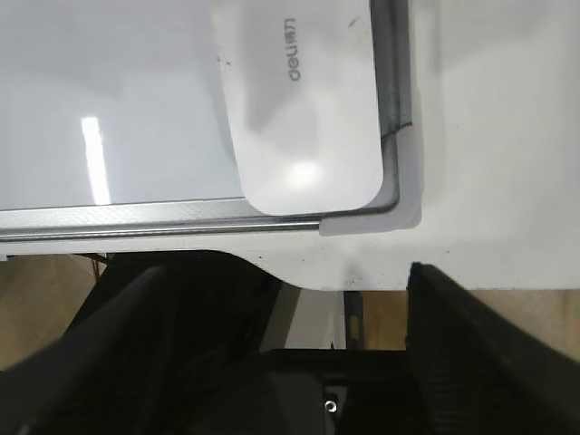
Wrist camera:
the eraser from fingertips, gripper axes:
right 1 cm, up 4 cm and forward 8 cm
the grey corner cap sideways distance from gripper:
right 6 cm
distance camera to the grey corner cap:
21 cm
